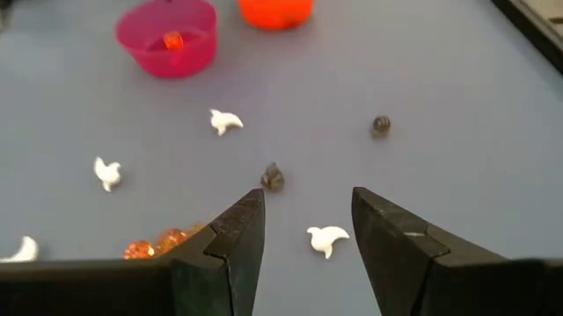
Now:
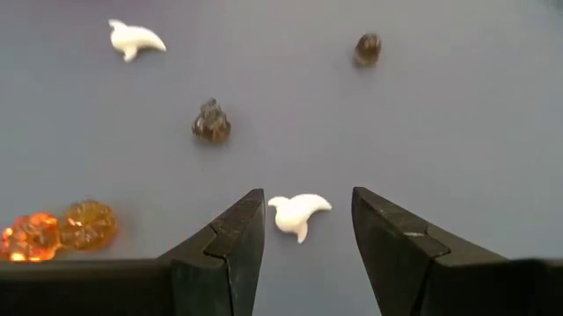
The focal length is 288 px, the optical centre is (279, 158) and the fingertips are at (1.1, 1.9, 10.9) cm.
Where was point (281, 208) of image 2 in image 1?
[315, 235]
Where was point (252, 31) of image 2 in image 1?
[300, 114]
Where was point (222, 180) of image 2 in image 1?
[278, 216]
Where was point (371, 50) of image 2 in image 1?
[383, 127]
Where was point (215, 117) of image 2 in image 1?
[275, 174]
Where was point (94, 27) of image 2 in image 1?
[198, 113]
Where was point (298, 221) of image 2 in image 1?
[326, 243]
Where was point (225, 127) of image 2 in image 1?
[281, 181]
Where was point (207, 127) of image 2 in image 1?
[269, 181]
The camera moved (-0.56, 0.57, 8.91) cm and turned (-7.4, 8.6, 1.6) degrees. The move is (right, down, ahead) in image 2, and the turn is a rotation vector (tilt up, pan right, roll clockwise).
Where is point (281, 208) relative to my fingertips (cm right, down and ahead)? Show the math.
Same point in image 1: (315, 235)
Lens distortion: small, but the parallax is too slight for a reliable depth
Depth ≈ 14.6 cm
Right of the camera = (x - centre x) × depth / focal length = (281 - 279) × 14.6 / 288 = 0.1 cm
Down from the camera = (y - centre y) × depth / focal length = (208 - 158) × 14.6 / 288 = 2.5 cm
From the fingertips = (right, down, depth) - fingertips = (0.1, 2.5, 14.6) - (1.1, 1.9, 10.9) = (-1.0, 0.6, 3.7) cm
Would closing now pinch that exact spot? no
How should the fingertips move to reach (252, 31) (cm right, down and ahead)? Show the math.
Same point in image 1: (300, 114)
Lens distortion: small
With the camera's turn undone = (300, 114) rotated by (7.4, -8.6, -1.6) degrees = (255, 75)
Shift in y = 75 - 31 = 44 px
Pixels from centre = 75 - 158 = -83 px
Depth = (focal length × move down - pixels from centre × move ahead) / shift = (288 × 0.57 - (-83) × 8.91) / 44 = (164.16 - (-739.53)) / 44 = 903.69 / 44 = 20.5 cm
Right of the camera ≈ -2.0 cm
Down from the camera ≈ -9.2 cm
From the fingertips = (right, down, depth) - fingertips = (-2.0, -9.2, 20.5) - (1.1, 1.9, 10.9) = (-3.1, -11.1, 9.6) cm
Would closing now pinch that exact spot? no
